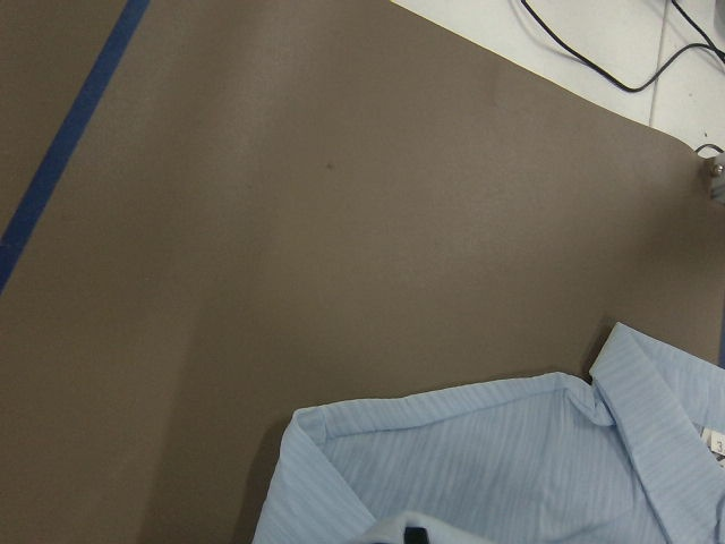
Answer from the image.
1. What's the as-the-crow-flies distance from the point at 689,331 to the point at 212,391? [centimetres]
It's about 28.8 centimetres.
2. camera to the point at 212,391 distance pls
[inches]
It's 9.4 inches away.
